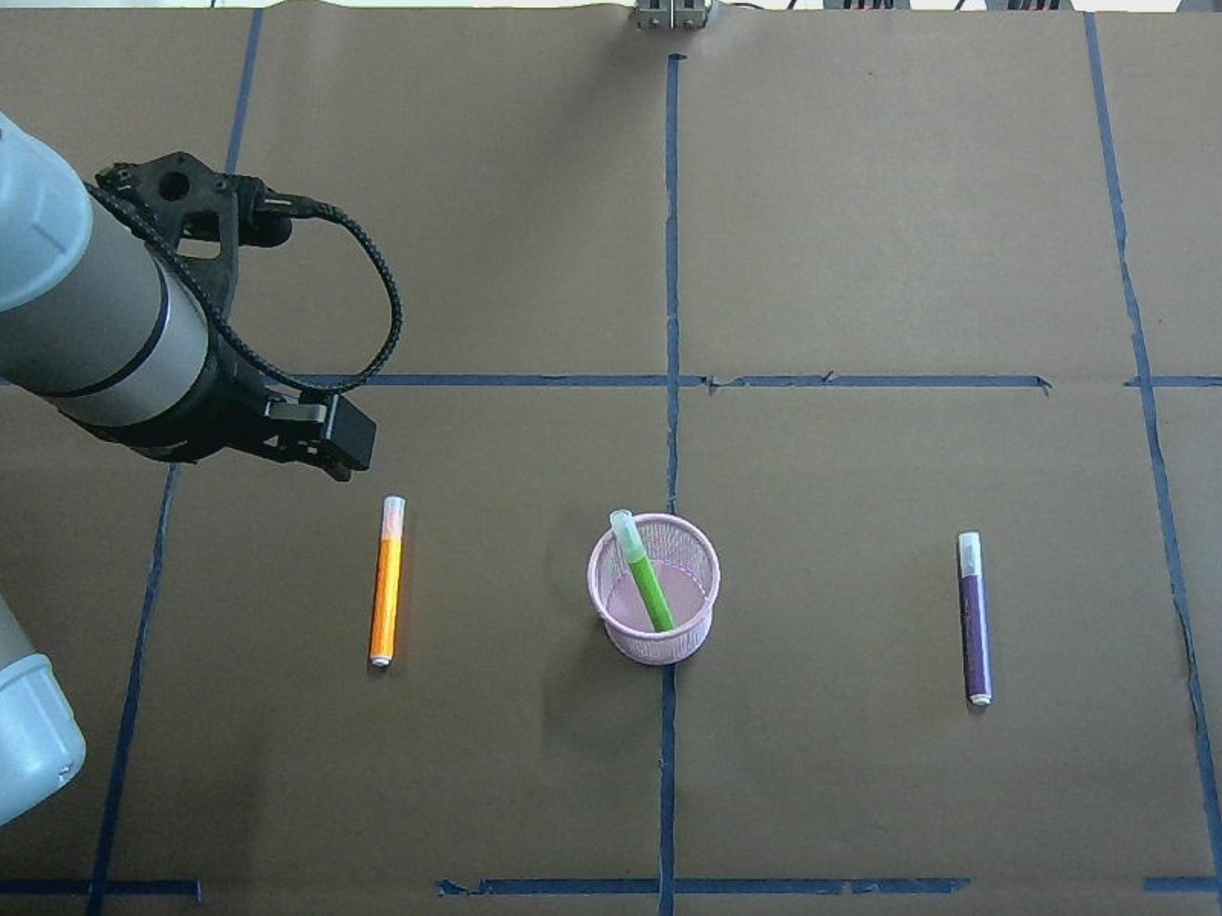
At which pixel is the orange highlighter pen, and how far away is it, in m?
(383, 641), 0.809 m
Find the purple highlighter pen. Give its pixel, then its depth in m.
(970, 552), 0.840 m
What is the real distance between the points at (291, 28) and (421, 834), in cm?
75.7
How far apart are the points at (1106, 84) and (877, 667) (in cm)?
61.2
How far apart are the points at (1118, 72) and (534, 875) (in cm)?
88.9
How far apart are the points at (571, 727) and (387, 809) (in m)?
0.142
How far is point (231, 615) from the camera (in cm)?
82.2
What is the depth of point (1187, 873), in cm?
76.3
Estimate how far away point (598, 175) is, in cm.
97.1
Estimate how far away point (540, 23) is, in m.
1.030
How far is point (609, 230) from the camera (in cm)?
94.6
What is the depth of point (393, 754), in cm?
78.9
